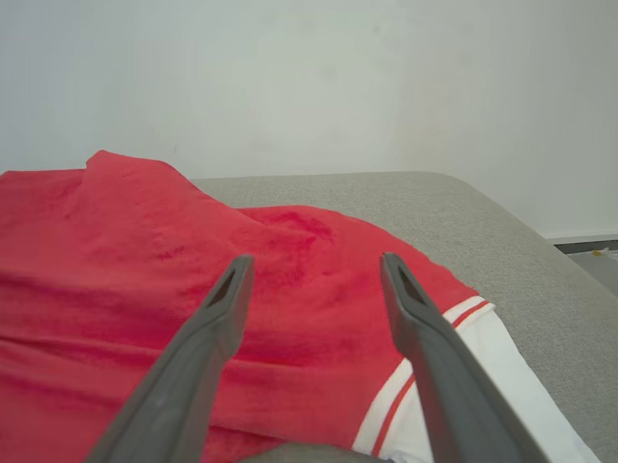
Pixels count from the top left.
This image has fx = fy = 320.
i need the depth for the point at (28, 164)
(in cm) 63.0 centimeters
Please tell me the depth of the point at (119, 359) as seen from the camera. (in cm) 19.4 centimeters
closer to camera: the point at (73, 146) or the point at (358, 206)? the point at (358, 206)
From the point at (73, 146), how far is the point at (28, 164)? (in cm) 9.8 centimeters
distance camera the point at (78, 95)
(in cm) 58.9 centimeters
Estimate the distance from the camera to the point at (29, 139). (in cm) 61.1 centimeters
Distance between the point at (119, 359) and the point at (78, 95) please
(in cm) 58.6 centimeters
